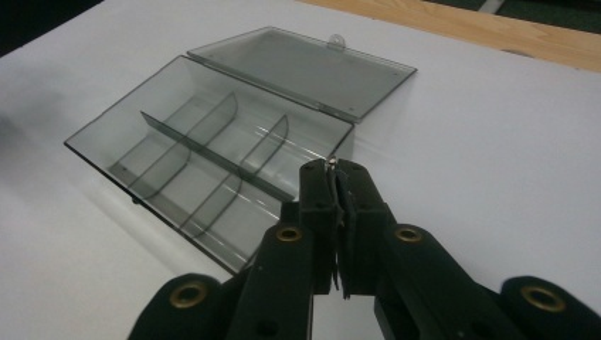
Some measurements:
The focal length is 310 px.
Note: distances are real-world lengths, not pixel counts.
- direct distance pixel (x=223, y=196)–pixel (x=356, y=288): 158 millimeters
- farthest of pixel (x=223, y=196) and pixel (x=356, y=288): pixel (x=223, y=196)
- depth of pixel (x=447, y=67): 294 millimeters
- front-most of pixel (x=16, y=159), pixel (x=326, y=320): pixel (x=326, y=320)
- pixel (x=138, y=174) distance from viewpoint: 261 millimeters
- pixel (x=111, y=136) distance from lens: 257 millimeters
